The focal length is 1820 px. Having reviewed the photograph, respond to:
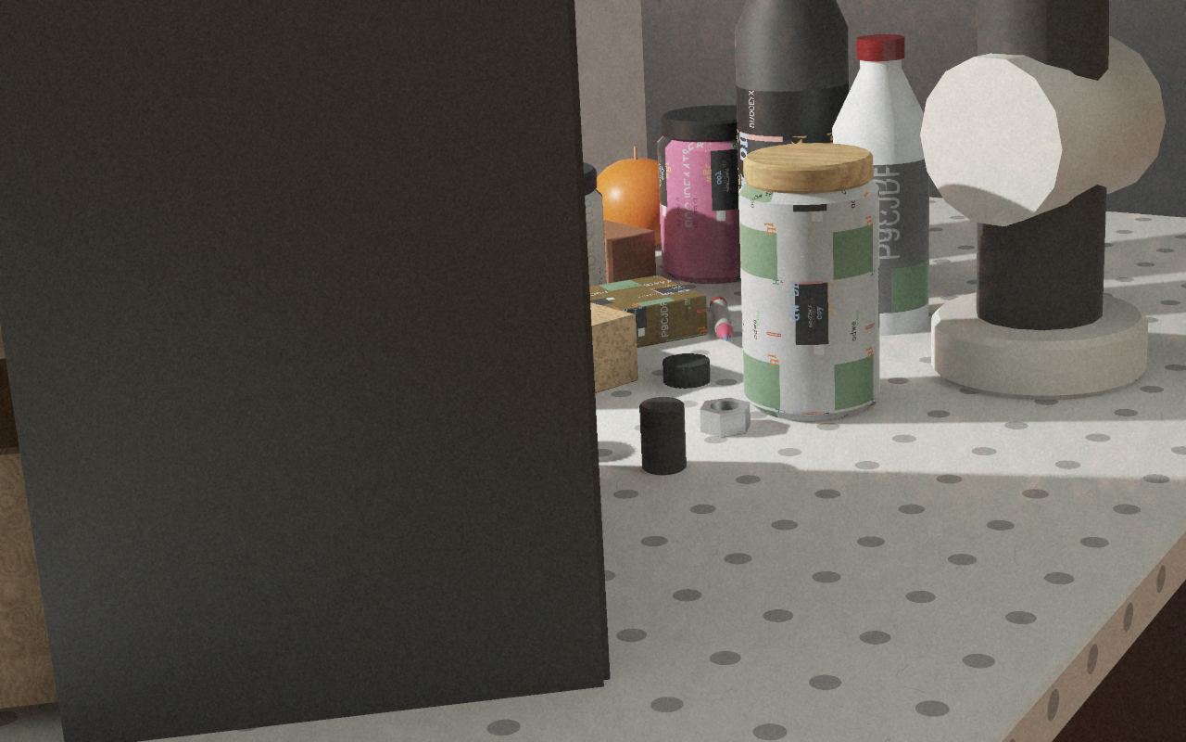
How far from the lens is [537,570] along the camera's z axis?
2.344 ft

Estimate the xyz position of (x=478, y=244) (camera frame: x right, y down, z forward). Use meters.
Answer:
(-0.042, -0.047, 0.673)

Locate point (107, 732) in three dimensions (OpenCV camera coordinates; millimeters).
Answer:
(-188, 140, 706)

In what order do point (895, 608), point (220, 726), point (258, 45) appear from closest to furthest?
point (258, 45), point (220, 726), point (895, 608)

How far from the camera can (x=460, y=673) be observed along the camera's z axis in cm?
72.2

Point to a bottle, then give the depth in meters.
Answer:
(899, 175), 1.150 meters

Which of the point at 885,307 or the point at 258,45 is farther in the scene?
the point at 885,307

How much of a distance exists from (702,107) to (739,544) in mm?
560

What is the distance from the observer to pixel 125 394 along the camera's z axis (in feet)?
2.195

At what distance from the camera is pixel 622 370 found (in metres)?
1.105

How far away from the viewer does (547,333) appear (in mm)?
687

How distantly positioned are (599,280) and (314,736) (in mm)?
597

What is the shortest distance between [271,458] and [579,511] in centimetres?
12.0

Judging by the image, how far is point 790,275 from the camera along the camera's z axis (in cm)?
100.0

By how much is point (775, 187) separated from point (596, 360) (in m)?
0.166

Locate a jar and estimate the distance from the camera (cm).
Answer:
[700, 194], 130.2 cm

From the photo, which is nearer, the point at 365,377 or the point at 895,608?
the point at 365,377

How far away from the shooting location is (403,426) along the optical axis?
2.261 ft

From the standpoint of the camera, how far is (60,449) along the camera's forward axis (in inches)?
26.43
